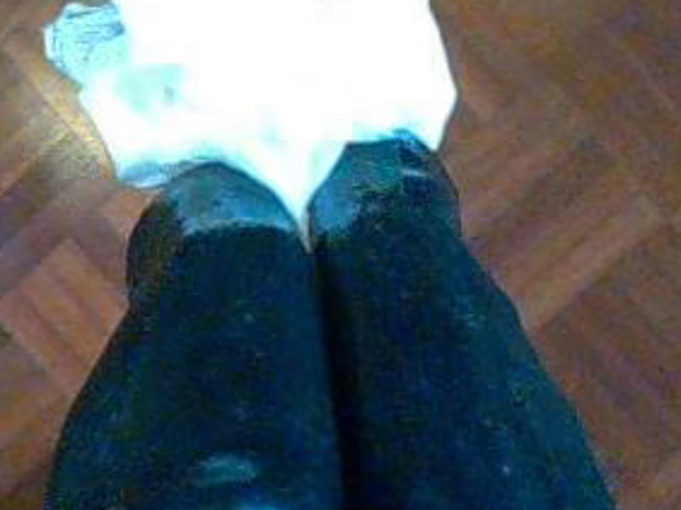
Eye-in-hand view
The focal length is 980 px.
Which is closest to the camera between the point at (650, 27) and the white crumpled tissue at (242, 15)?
The white crumpled tissue at (242, 15)
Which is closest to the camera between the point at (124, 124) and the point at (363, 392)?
The point at (363, 392)
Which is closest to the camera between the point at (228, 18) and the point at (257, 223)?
The point at (257, 223)
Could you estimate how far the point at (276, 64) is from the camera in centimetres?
8.7 cm
